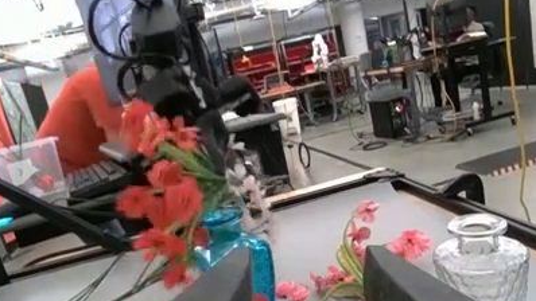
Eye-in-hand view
Between the vase at pixel (481, 258) and the pink flower at pixel (412, 243), my fingertips are closest to the vase.
